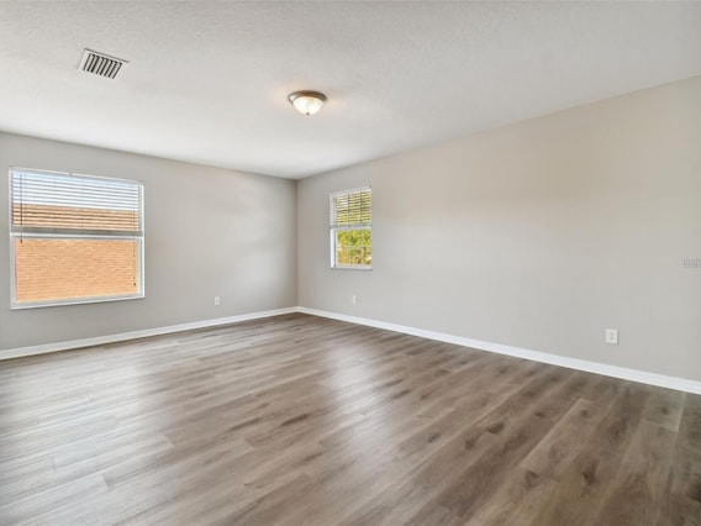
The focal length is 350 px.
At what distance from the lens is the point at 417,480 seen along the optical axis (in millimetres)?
1778

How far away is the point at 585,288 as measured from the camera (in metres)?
3.40

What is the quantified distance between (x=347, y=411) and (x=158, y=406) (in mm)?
1417

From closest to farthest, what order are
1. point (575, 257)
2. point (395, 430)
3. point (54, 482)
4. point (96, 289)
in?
point (54, 482), point (395, 430), point (575, 257), point (96, 289)

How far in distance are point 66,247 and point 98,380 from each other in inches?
77.8

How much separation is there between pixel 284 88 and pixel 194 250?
3.19 metres

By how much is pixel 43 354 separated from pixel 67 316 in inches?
18.5

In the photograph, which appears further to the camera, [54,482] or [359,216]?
[359,216]

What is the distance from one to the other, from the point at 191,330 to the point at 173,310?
0.39 m

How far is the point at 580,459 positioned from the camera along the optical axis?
2001mm

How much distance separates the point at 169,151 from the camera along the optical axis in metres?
4.46

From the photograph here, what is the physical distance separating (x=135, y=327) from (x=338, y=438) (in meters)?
3.72

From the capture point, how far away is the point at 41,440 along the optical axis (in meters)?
2.07

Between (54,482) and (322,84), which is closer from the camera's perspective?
(54,482)

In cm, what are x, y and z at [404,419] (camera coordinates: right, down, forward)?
(36, 107, 241)

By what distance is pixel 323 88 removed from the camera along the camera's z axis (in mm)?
2864

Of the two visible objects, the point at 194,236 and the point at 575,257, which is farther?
the point at 194,236

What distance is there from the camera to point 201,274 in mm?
5224

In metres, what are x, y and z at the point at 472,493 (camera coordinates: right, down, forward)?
(0.58, 1.11, 1.71)

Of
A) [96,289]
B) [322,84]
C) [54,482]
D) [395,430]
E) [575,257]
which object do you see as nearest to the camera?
[54,482]

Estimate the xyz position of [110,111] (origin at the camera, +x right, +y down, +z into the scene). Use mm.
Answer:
(-2265, -1423, 3167)

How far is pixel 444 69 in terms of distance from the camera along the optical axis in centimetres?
264

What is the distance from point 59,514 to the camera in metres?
1.48
